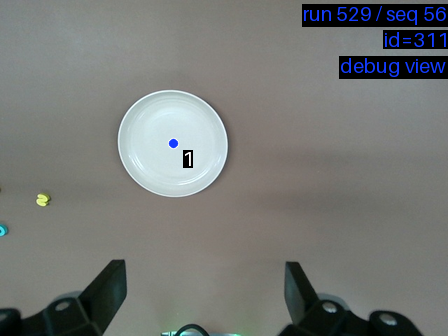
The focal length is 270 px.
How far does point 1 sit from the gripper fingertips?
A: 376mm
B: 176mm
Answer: A
